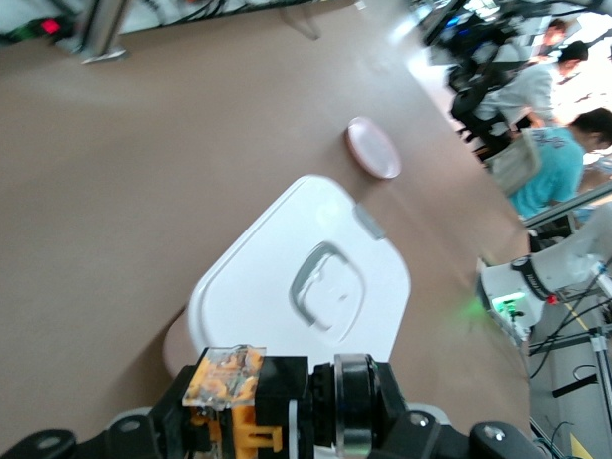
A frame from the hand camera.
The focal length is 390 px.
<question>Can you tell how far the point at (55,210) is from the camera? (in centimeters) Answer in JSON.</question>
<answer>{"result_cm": 45.6}</answer>
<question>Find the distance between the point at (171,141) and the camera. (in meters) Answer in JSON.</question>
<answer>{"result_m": 0.607}</answer>
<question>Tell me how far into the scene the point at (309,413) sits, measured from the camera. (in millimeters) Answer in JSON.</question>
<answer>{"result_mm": 119}</answer>
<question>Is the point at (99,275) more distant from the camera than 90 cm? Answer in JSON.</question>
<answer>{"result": false}</answer>
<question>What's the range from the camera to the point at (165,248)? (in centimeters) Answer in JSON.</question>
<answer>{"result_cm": 52.1}</answer>
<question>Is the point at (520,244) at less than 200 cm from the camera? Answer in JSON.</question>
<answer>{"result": true}</answer>
